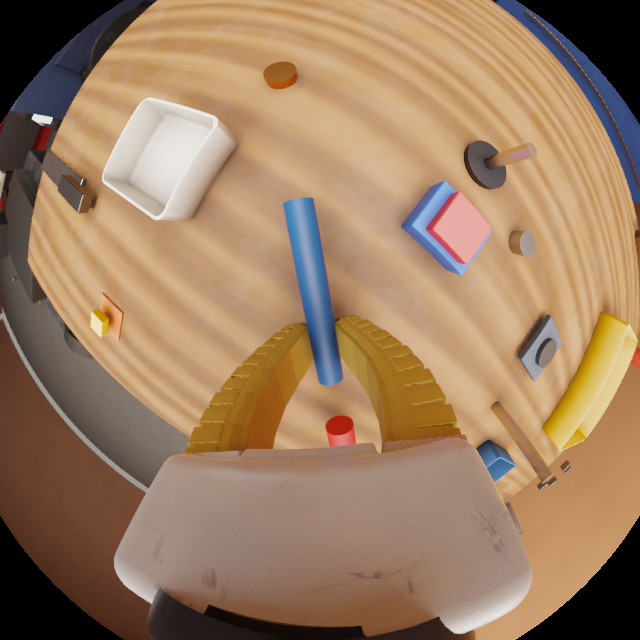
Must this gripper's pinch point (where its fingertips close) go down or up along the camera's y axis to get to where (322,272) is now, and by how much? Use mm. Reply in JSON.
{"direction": "up", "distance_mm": 43}

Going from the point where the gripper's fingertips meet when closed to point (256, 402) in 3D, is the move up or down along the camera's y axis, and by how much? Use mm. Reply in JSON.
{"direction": "down", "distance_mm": 21}

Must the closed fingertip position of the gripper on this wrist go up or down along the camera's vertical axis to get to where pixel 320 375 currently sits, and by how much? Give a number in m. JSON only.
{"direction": "down", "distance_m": 0.027}

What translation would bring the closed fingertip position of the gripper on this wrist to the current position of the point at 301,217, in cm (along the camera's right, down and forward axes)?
(-1.4, -7.5, -4.3)

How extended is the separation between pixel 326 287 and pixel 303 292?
0.049ft

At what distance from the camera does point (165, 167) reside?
0.481ft

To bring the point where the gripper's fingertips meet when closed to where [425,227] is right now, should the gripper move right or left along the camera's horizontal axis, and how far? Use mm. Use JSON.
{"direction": "right", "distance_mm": 74}

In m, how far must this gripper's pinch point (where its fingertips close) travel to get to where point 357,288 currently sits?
0.05

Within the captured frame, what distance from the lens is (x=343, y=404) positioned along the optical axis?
0.23m

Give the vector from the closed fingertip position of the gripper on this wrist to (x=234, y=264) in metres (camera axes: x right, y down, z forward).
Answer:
(-0.078, -0.062, 0.016)

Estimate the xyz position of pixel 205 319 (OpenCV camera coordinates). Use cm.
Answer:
(-11.3, 0.0, 20.3)

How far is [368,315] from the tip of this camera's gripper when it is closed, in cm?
5.3

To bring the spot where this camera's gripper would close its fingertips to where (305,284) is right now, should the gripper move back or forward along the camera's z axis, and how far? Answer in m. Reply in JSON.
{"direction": "back", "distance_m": 0.028}

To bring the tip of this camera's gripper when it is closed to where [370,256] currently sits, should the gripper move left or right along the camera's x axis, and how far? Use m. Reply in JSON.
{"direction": "right", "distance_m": 0.039}

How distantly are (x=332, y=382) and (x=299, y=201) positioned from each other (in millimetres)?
125

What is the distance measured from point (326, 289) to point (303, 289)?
1.5 centimetres

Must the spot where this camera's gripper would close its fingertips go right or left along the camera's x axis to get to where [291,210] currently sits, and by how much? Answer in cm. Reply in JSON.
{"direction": "left", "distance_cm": 2.0}

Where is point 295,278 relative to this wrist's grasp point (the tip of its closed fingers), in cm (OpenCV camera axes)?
(-2.4, -4.9, 2.0)

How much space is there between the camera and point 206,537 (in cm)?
2.5

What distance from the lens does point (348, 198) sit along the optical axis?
6.41 inches
